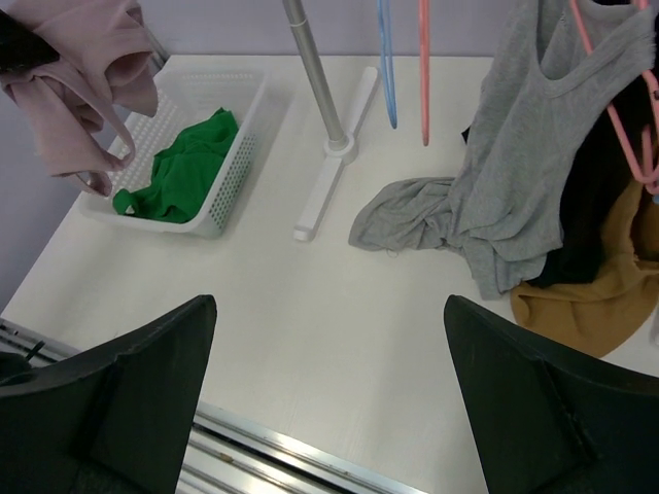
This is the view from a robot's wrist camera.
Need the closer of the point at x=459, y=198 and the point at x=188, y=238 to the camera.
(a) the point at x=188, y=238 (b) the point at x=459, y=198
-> (b)
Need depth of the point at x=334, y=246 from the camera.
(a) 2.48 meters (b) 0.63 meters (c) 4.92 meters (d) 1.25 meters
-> (b)
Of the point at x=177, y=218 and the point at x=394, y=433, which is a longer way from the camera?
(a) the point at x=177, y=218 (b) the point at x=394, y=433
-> (a)
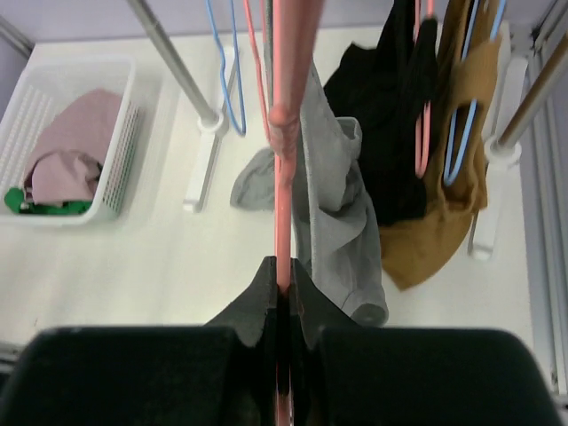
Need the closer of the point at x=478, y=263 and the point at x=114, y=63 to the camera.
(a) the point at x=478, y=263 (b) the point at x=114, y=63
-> (a)
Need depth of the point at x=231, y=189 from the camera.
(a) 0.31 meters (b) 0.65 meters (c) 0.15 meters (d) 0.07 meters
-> (b)
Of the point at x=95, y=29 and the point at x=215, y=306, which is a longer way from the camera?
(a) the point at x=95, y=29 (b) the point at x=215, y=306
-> (a)
